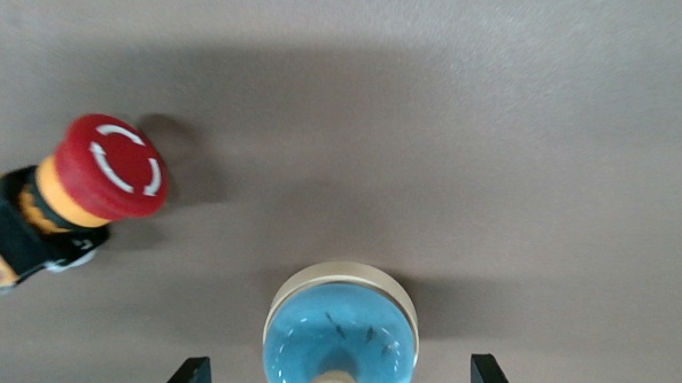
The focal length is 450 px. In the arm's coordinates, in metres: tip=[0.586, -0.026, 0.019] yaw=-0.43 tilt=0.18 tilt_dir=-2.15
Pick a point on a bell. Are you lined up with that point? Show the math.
Bell: at (341, 348)
Where the gripper would land: (340, 363)
Error right in the picture ≈ 0.000 m
Error up in the picture ≈ 0.011 m
Picture right, in the arm's axes = (cos(yaw), sin(yaw)) = (cos(-0.43), sin(-0.43)) = (0.909, -0.417)
Picture up, in the arm's axes = (-sin(yaw), cos(yaw)) = (0.417, 0.909)
Move = error right × picture right + error up × picture up = 0.000 × (0.909, -0.417) + 0.011 × (0.417, 0.909) = (0.005, 0.010) m
Target = tip + move = (0.586, -0.026) + (0.005, 0.010) = (0.591, -0.016) m
Distance to move = √(0.005² + 0.010²) = 0.011 m
Lined up (within 0.02 m)? 0.011 < 0.02, so yes
